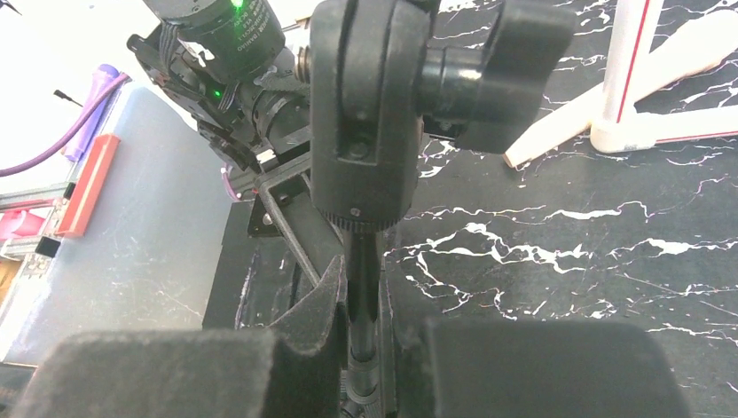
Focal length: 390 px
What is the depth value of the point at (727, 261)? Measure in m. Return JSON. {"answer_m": 0.300}
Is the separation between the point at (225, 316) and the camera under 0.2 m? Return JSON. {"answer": false}
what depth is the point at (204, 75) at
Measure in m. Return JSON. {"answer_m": 0.262}
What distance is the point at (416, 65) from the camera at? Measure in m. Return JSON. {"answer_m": 0.071}
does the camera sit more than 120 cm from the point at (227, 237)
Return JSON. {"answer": false}
